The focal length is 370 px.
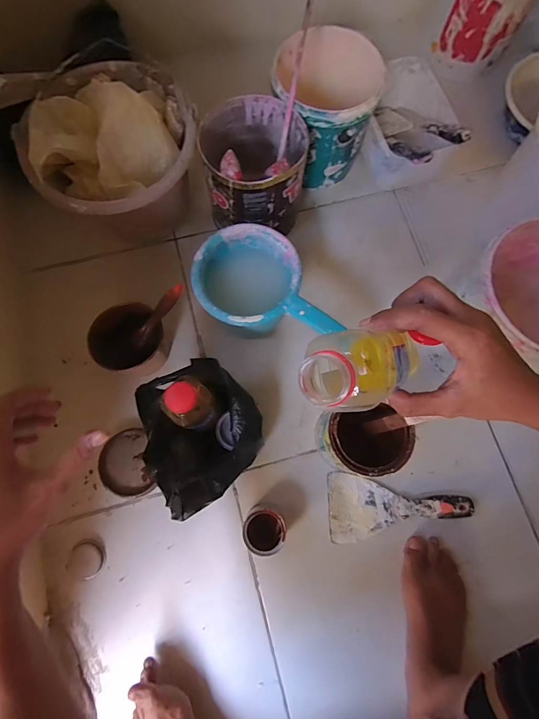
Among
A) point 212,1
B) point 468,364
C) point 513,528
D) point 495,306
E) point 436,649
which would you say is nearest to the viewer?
point 468,364

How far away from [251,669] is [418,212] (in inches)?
29.82

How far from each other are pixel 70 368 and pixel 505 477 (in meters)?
0.685

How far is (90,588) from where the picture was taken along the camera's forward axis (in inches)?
19.93

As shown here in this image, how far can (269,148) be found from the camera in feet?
2.030

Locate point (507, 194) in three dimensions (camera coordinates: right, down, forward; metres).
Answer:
(0.360, -0.250, 0.555)

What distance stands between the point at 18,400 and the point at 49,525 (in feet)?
0.981

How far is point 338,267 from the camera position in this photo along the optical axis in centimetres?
63.8

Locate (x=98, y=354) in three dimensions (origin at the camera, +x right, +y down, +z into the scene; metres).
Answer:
(-0.235, -0.008, 0.502)

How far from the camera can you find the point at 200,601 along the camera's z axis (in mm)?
503

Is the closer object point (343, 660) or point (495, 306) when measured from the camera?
point (495, 306)

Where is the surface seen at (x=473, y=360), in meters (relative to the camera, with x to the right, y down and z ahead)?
(0.146, 0.001, 0.262)

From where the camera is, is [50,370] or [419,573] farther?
[50,370]

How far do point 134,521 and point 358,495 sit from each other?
12.74 inches

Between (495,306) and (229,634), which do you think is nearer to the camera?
(495,306)

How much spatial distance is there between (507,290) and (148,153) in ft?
1.903

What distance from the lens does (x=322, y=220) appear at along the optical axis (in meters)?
0.657

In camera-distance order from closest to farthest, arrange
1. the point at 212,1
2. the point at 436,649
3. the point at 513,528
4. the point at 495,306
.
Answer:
the point at 495,306
the point at 436,649
the point at 513,528
the point at 212,1

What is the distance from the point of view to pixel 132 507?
0.530 meters

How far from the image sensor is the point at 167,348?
22.64 inches

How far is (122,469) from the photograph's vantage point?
535 millimetres

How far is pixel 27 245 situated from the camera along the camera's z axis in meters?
0.576

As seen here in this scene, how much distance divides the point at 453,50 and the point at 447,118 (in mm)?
182
